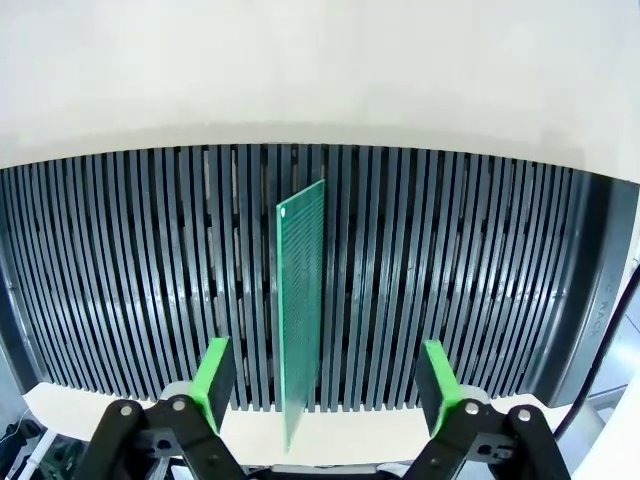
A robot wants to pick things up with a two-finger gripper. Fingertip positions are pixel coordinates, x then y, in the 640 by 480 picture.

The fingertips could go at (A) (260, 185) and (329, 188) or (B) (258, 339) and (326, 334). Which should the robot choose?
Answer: B

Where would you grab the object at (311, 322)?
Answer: [[260, 319], [324, 320]]

